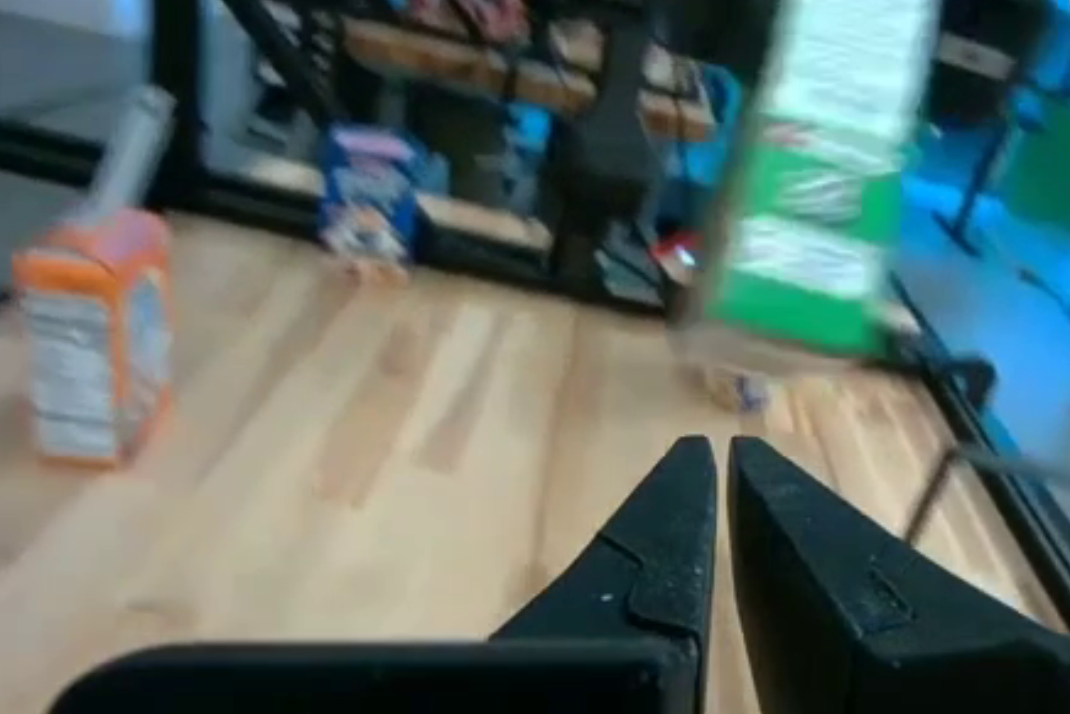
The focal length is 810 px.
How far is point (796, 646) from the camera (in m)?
0.073
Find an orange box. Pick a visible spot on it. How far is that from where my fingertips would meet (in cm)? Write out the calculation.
Where the fingertips would meet: pixel (733, 482), depth ≈ 10.9 cm
Orange box: pixel (89, 276), depth ≈ 38.5 cm
Forward = object depth − fingertip depth = 38.5 − 10.9 = 27.6 cm
Right of the fingertips ≈ -28.4 cm
Down from the fingertips ≈ -5.2 cm
Total distance = √(forward² + right² + down²) = √(27.6² + (-28.4)² + (-5.2)²) = 39.9 cm
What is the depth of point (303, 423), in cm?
55.0
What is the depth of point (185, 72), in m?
0.648
